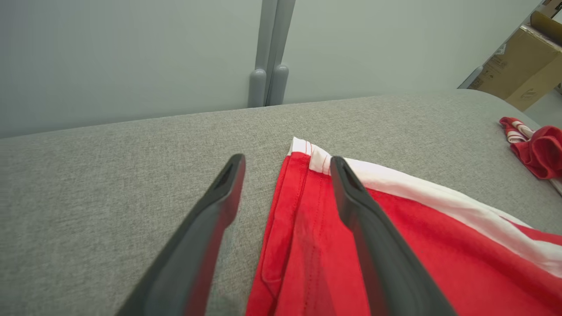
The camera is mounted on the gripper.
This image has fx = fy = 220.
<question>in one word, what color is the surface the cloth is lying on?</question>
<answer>grey</answer>
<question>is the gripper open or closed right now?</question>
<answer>open, fingers apart</answer>
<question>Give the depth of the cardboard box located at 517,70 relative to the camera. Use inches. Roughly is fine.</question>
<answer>Somewhere near 28 in.</answer>
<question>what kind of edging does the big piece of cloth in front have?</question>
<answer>it has a white band running along its top edge.</answer>
